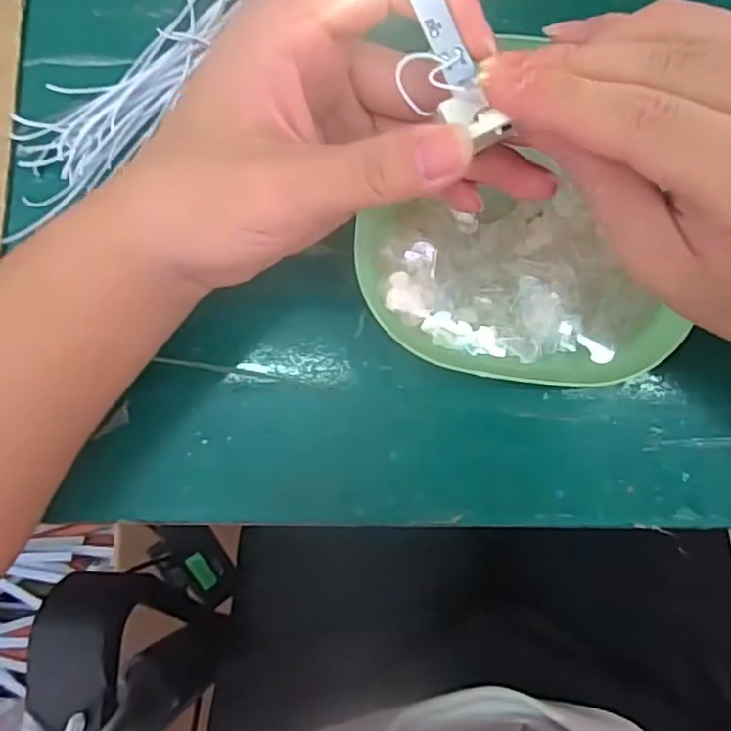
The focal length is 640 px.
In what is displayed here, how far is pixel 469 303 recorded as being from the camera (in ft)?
0.887

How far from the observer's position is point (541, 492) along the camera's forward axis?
269 mm

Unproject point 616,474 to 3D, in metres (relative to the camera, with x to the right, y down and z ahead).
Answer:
(0.108, 0.046, 0.267)

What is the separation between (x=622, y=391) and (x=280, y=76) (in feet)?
0.609

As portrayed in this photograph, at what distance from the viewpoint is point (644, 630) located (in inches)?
17.94

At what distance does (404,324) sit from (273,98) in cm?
11.0

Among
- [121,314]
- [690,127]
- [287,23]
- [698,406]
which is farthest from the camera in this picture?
[698,406]

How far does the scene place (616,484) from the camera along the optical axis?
0.872 feet

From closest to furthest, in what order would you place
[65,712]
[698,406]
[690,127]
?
[690,127] → [698,406] → [65,712]

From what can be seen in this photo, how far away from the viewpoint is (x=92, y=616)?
0.456 m

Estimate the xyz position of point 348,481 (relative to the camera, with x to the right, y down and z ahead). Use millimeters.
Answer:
(-4, 48, 286)

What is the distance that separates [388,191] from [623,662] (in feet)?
1.380

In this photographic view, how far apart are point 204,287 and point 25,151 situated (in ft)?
0.438

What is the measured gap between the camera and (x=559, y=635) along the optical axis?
474mm

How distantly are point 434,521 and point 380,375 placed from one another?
2.58 inches

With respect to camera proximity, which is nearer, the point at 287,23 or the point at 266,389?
the point at 287,23

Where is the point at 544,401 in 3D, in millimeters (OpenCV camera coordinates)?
(78, 15, 271)

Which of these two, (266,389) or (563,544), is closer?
(266,389)

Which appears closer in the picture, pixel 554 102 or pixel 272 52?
pixel 554 102

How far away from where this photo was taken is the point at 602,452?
0.268 meters

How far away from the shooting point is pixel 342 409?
0.287 meters

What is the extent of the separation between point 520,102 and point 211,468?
0.663ft

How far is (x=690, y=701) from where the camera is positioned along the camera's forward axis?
43.1 centimetres
